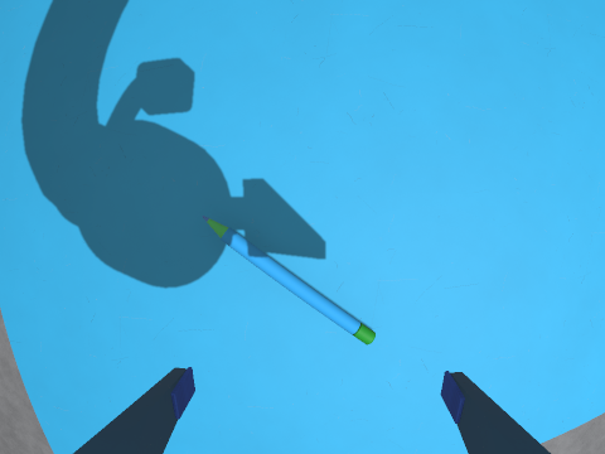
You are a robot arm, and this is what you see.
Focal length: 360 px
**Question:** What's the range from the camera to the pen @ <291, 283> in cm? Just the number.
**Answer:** 21.1

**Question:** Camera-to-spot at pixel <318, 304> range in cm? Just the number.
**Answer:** 21.1

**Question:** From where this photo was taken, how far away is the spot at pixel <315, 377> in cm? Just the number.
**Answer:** 22.4

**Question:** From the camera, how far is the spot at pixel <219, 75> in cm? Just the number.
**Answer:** 21.3

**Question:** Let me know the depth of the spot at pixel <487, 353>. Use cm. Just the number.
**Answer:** 22.1

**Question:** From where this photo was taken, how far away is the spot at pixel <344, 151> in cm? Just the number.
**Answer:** 21.5

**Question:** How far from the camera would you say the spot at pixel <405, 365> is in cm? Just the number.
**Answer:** 22.3

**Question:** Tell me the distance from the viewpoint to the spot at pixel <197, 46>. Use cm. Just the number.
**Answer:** 21.2

